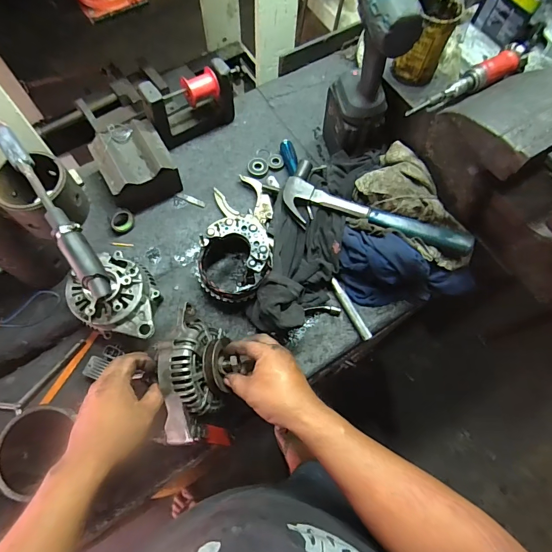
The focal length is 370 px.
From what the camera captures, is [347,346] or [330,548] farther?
[347,346]

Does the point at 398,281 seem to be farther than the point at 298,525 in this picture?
Yes

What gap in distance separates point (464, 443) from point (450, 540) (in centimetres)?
114.3

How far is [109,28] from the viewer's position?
190.0cm

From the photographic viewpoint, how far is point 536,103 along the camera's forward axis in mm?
495

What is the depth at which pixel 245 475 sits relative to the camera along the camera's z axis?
1.27 metres

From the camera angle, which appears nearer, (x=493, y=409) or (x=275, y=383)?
(x=275, y=383)

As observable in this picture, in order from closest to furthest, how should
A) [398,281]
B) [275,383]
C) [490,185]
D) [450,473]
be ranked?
1. [275,383]
2. [490,185]
3. [398,281]
4. [450,473]

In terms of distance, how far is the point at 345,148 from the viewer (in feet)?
2.24

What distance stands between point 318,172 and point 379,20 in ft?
0.89

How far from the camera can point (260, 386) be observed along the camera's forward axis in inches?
18.48

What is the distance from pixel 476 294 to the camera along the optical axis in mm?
1335

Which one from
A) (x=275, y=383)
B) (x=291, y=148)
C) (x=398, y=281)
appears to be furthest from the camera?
(x=291, y=148)

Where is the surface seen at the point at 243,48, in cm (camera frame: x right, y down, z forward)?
(-10.3, -71.6, 117.9)

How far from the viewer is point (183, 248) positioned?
0.69m

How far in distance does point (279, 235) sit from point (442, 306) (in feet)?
3.18

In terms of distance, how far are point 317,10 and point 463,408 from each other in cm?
140.0

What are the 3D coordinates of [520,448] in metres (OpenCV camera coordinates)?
(0.992, 0.700, 1.516)

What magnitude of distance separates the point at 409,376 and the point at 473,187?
3.395ft

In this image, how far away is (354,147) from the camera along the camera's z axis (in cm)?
67.8

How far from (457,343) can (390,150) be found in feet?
3.22

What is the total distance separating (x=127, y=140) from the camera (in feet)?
2.19

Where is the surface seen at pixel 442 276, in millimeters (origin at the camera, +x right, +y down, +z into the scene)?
(292, 1, 656)
